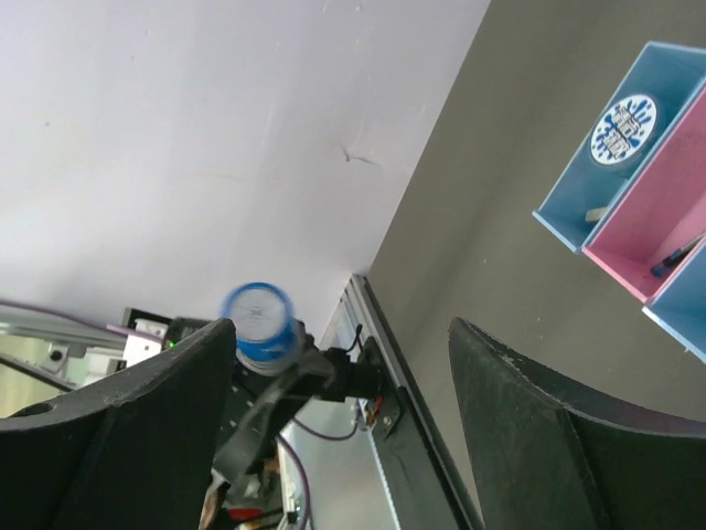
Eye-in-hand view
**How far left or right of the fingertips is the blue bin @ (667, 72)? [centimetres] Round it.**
27 cm right

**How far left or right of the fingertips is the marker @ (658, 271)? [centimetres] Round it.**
26 cm right

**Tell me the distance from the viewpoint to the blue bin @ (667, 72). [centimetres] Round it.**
36 cm

